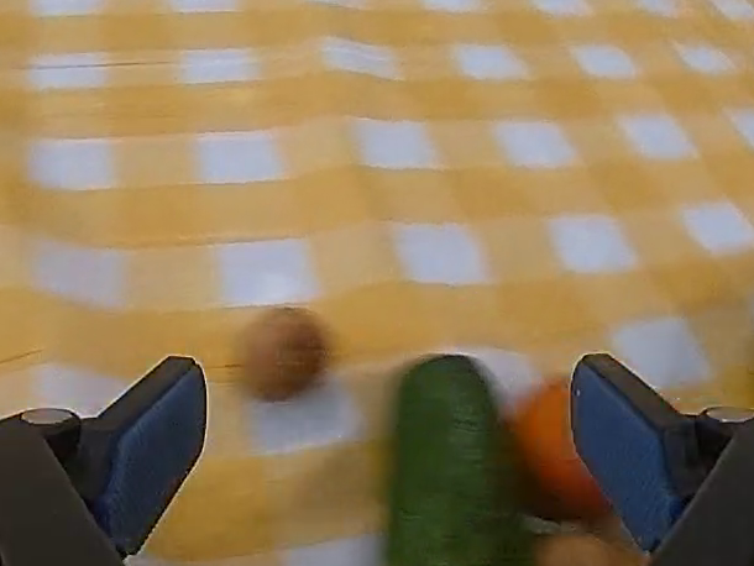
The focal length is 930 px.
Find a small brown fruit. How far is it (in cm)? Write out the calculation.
Position in the image: (284, 351)
Edges: (237, 377), (324, 329)
Apparent size = sqrt((324 - 237)^2 + (377 - 329)^2) = 99 px
Physical size: about 2.9 cm
Distance from the camera = focal length * physical size / apparent size = 930 * 2.9 / 99 = 27.2 cm
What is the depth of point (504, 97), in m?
0.403
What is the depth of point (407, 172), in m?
0.351
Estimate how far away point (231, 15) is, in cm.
41.2
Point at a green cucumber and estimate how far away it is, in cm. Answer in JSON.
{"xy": [450, 499], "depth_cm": 21.2}
